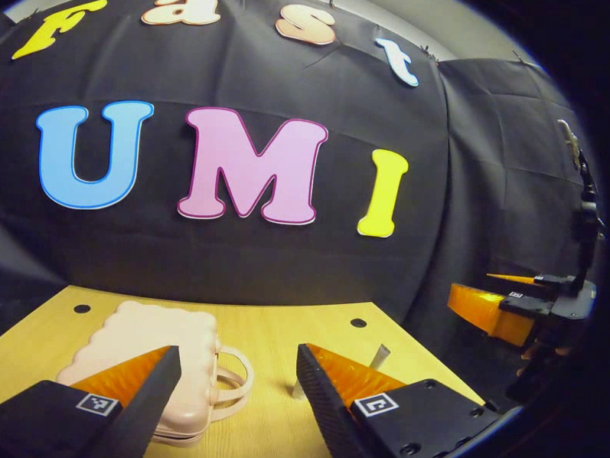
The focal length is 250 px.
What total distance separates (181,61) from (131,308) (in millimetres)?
665

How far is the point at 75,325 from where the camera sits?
36.8 cm

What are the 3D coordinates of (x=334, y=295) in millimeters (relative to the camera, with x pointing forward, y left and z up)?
(808, -110, -252)

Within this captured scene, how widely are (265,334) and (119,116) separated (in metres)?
0.732

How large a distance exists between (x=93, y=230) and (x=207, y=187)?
0.340m

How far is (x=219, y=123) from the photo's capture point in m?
0.501

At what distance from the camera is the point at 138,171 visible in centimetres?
45.7

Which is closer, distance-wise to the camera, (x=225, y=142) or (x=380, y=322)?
(x=225, y=142)

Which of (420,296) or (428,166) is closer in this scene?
(428,166)

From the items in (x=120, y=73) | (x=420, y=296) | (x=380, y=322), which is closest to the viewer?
(x=120, y=73)

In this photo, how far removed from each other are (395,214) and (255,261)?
489 mm

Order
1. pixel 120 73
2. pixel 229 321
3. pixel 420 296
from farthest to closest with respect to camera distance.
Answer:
1. pixel 420 296
2. pixel 229 321
3. pixel 120 73

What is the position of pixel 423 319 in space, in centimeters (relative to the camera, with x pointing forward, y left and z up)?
(96.1, -57.0, -44.5)

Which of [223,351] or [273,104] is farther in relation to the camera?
[273,104]

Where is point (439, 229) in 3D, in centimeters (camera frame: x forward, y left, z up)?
(91.7, -57.1, 0.2)

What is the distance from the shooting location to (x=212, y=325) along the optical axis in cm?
39.5

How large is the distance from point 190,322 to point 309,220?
0.420 meters

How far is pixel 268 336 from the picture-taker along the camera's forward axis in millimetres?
586

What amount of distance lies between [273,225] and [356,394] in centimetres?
56.7

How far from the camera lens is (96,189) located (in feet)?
1.368

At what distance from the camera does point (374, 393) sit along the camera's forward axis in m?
0.084

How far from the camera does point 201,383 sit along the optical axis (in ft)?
0.807

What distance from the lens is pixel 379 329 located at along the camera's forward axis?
705mm
